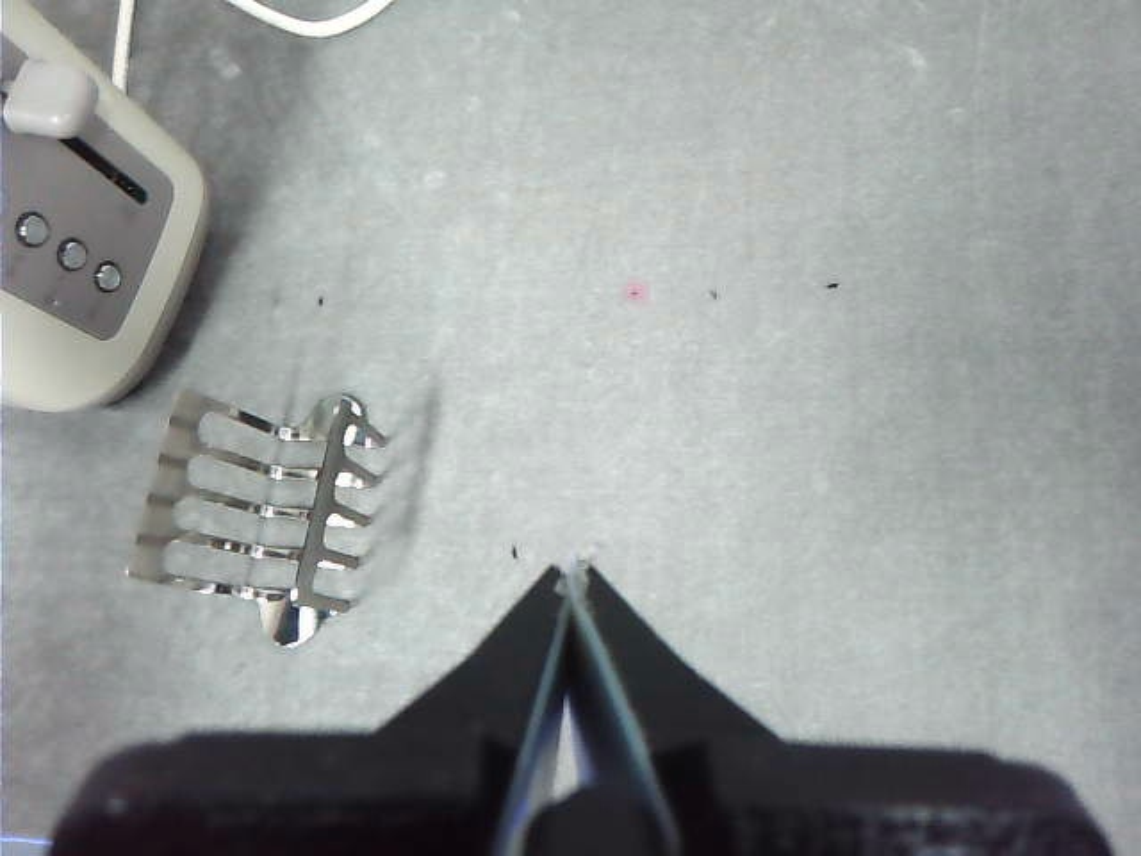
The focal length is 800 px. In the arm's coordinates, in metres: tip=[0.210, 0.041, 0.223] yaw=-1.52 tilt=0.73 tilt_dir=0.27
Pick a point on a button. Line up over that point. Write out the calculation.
Button: at (32, 230)
Where the gripper would land: (675, 655)
Offset right in the image ≈ -0.234 m
Offset up in the image ≈ 0.151 m
Image right, in the arm's axes = (cos(yaw), sin(yaw)) = (cos(-1.52), sin(-1.52)) = (0.051, -0.999)
Image up, in the arm's axes = (-sin(yaw), cos(yaw)) = (0.999, 0.051)
Move = offset right × image right + offset up × image up = -0.234 × (0.051, -0.999) + 0.151 × (0.999, 0.051) = (0.139, 0.241) m
Goal = tip + move = (0.210, 0.041) + (0.139, 0.241) = (0.349, 0.282) m
Length of the move = √(0.139² + 0.241²) = 0.278 m
Lined up before moving (within 0.02 m)? 0.278 ≥ 0.02, so no
